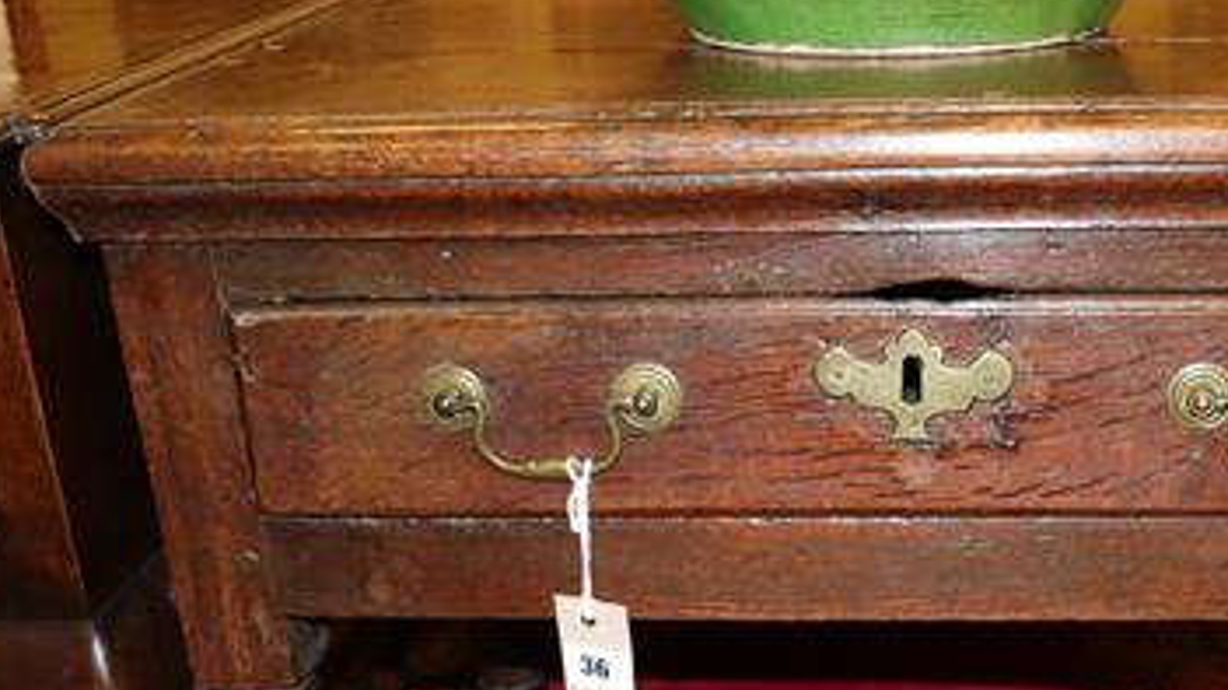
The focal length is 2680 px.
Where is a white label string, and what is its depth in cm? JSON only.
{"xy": [582, 523], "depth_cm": 120.1}
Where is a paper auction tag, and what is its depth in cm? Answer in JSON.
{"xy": [600, 667], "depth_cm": 123.3}
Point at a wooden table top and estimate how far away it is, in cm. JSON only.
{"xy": [946, 110], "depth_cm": 110.5}
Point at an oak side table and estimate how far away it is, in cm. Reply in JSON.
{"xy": [942, 450], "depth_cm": 118.1}
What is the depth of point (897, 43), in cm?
120.7
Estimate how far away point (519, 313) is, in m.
1.166
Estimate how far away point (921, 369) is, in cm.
116.3
